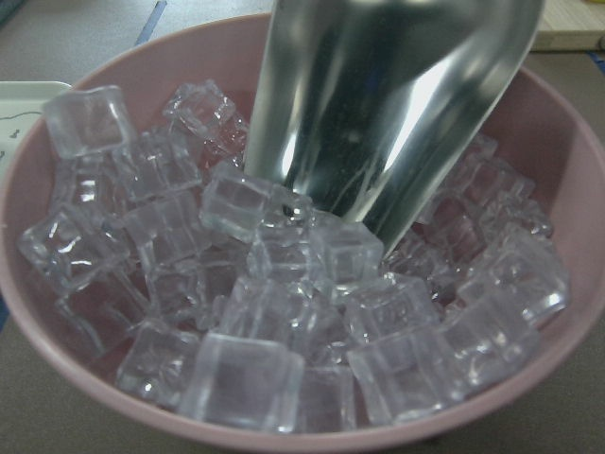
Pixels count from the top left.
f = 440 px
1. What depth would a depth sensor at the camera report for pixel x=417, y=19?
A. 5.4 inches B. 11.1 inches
A
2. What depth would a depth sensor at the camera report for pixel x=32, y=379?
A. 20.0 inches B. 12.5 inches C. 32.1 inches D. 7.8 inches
D
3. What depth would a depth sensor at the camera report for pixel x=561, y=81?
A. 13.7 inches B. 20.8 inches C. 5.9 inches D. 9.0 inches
A
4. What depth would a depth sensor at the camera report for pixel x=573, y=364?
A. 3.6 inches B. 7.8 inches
B
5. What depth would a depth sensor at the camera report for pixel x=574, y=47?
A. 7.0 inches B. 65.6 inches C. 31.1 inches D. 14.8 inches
D
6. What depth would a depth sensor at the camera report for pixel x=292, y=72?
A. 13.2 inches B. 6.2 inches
B
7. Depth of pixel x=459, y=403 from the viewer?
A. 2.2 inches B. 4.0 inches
B
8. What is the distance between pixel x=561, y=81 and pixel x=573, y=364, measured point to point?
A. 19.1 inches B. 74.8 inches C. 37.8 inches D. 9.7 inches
D
